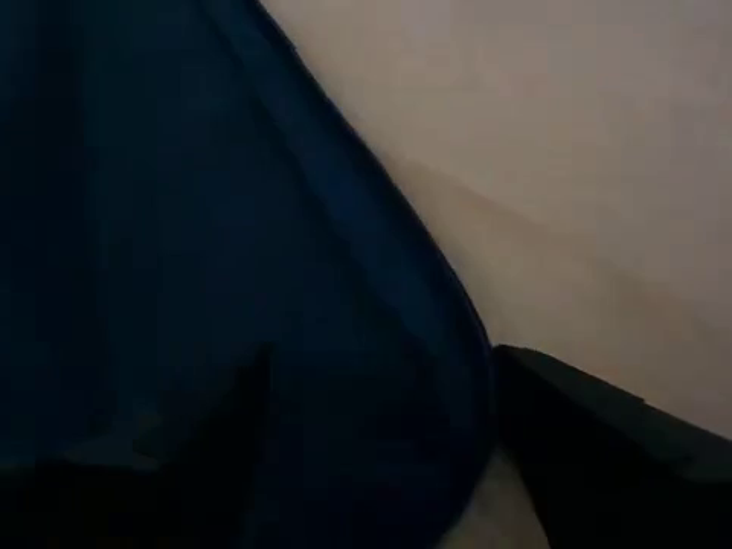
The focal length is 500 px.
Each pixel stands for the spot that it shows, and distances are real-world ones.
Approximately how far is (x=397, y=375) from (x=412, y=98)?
7.2 centimetres

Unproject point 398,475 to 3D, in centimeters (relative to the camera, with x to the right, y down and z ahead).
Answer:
(0.7, 4.1, 10.2)

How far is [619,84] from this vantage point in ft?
0.384

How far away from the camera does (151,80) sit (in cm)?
14.7

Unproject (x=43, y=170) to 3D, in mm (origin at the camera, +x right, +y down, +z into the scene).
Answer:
(-97, -32, 142)

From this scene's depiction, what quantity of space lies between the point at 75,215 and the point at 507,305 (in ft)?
0.392

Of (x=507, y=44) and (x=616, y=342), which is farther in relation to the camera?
(x=507, y=44)

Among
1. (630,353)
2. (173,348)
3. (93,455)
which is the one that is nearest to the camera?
(93,455)

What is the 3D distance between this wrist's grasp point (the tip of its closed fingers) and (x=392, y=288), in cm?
1.7

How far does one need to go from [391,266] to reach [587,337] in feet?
0.141

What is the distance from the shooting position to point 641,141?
4.37 inches

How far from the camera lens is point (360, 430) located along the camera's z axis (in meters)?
0.107

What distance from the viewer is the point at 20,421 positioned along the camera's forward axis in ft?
0.391

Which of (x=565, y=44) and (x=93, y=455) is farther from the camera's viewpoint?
(x=565, y=44)

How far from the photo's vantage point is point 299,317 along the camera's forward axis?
0.116m

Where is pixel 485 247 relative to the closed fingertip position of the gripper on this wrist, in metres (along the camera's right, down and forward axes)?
(0.023, -0.025, 0.001)

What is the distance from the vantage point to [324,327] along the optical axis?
0.374 feet

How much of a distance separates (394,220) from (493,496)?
0.062 metres

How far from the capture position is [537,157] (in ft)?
0.379

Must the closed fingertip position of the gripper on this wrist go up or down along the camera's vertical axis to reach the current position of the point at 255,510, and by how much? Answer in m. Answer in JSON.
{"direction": "down", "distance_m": 0.032}

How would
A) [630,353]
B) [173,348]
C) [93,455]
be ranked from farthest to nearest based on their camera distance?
[173,348]
[630,353]
[93,455]

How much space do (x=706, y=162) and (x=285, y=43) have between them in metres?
0.110

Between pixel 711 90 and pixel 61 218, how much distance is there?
0.166m

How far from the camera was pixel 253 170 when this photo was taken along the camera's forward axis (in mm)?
131

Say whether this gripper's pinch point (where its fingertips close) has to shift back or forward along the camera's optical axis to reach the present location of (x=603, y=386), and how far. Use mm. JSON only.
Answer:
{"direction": "back", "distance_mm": 27}

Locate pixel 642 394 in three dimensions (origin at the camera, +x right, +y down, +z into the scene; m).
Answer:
(0.050, 0.022, 0.094)

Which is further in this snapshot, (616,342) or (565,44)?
(565,44)
